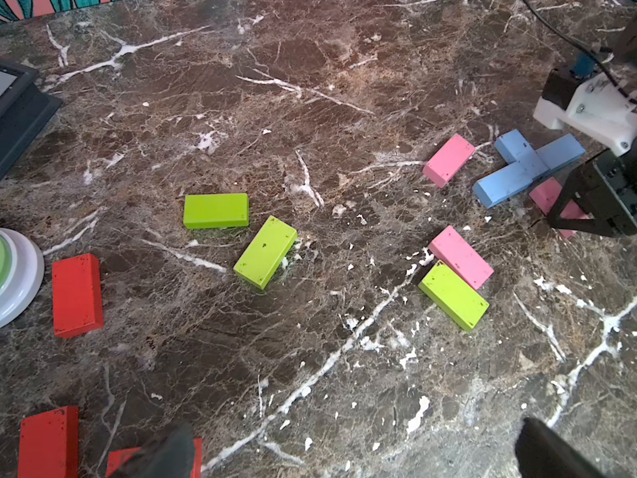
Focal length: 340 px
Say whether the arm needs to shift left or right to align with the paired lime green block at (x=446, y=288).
Easy: right.

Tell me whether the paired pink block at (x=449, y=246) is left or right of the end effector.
The answer is right.

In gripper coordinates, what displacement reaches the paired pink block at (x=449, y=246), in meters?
Move the gripper 0.096 m right, 0.062 m down and 0.235 m forward.

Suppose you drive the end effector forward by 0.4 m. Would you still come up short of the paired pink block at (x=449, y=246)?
Nope.

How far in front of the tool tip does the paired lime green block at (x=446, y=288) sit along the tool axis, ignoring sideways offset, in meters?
Estimated 0.202 m.

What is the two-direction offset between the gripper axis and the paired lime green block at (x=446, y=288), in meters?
Shift 0.088 m right and 0.086 m down.

